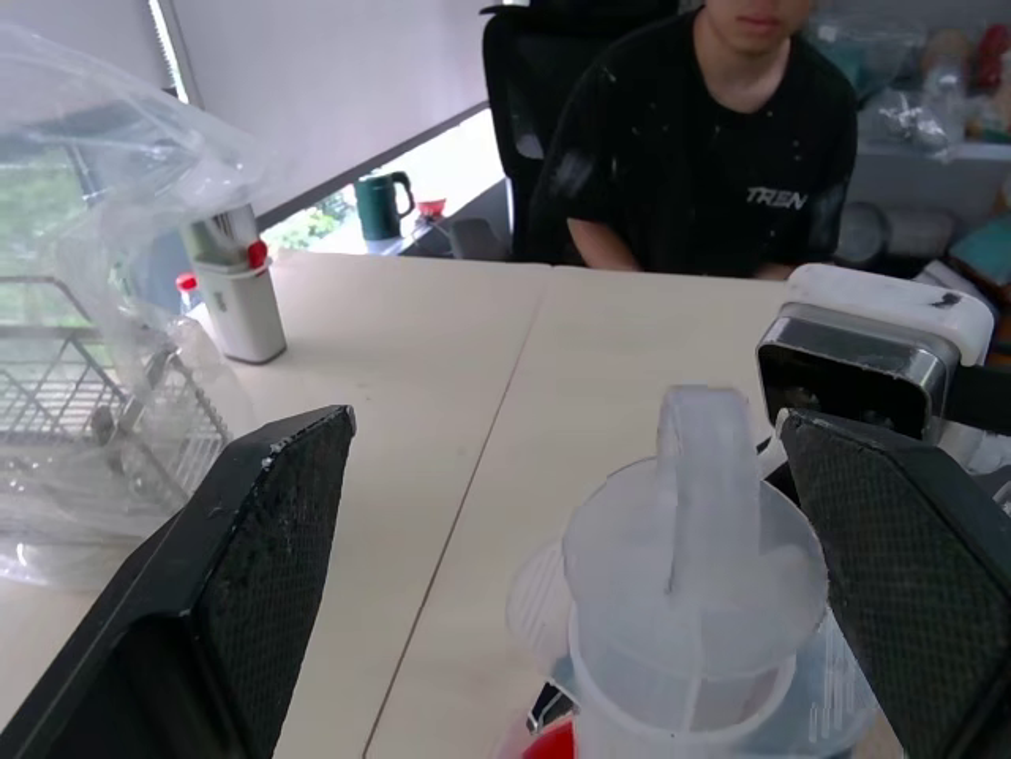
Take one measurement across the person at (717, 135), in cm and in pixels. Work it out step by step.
Real span ~ 43.7 cm
Edge pixels: (556, 127), (857, 143)
Apparent span = sqrt((857 - 556)**2 + (143 - 127)**2) = 301 px
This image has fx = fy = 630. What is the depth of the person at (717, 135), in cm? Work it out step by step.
Distance from the camera = focal length * real span / apparent span = 630 * 43.7 / 301 = 91.5 cm
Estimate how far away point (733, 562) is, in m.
0.090
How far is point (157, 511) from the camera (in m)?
0.337
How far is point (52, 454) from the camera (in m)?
0.296
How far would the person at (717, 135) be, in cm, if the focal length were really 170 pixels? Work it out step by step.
Distance from the camera = focal length * real span / apparent span = 170 * 43.7 / 301 = 24.7 cm
